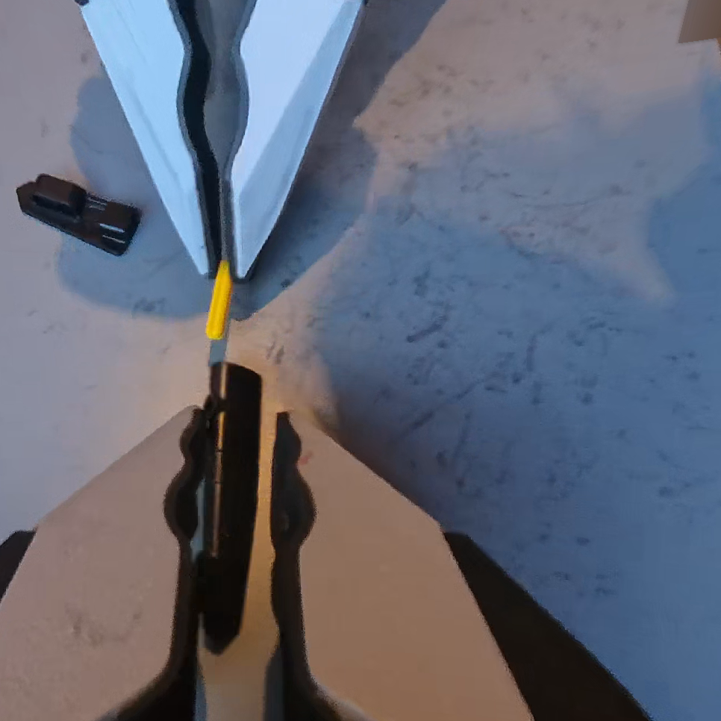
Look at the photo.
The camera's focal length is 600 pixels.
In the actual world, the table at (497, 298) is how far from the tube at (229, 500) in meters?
~0.100 m

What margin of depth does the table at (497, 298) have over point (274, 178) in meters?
~0.039 m

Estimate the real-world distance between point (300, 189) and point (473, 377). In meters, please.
~0.077 m

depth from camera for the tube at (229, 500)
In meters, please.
~0.139 m

